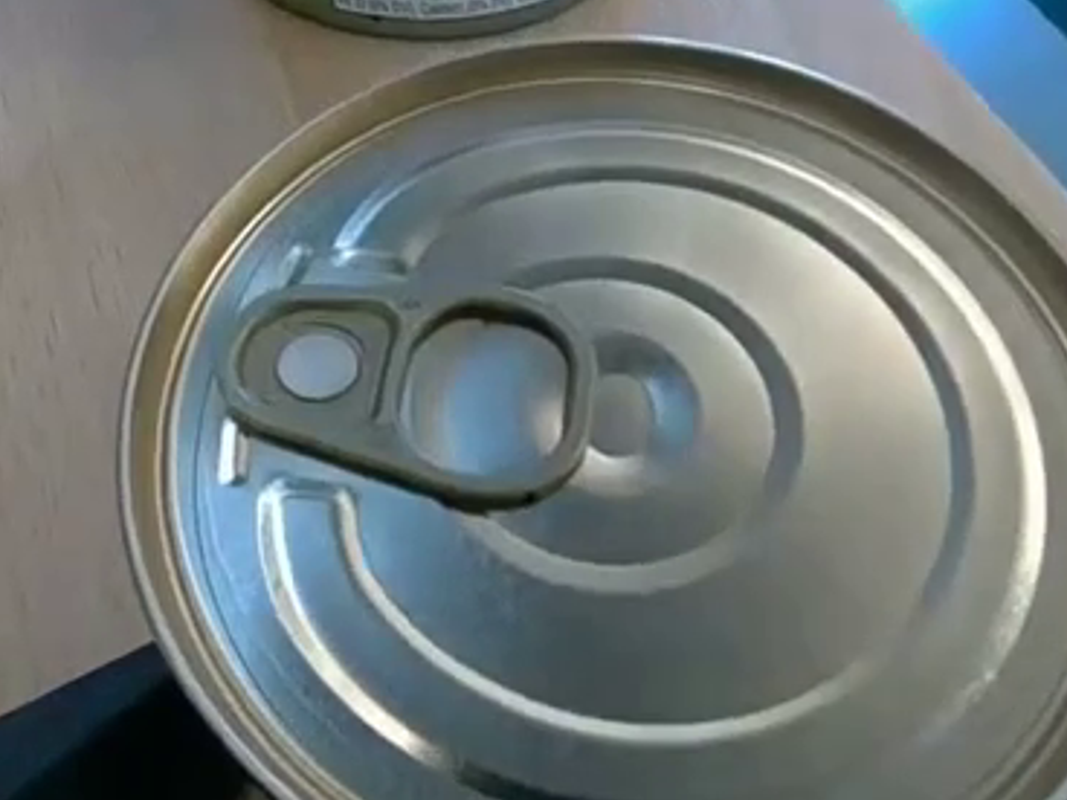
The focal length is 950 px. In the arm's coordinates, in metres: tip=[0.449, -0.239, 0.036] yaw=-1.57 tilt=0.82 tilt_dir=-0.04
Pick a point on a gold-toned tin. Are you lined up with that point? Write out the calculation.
Gold-toned tin: at (645, 485)
Going straight down, the gripper lands at: (602, 651)
Gap right in the picture ≈ -0.001 m
Gap up in the picture ≈ 0.004 m
Picture right, in the arm's axes = (cos(yaw), sin(yaw)) = (cos(-1.57), sin(-1.57)) = (0.001, -1.000)
Picture up, in the arm's axes = (-sin(yaw), cos(yaw)) = (1.000, 0.001)
Move = gap right · picture right + gap up · picture up = -0.001 · (0.001, -1.000) + 0.004 · (1.000, 0.001) = (0.004, 0.001) m
Goal = tip + move = (0.449, -0.239) + (0.004, 0.001) = (0.453, -0.238) m
Length of the move = √(0.004² + 0.001²) = 0.004 m
Lined up (within 0.02 m)? 0.004 < 0.02, so yes
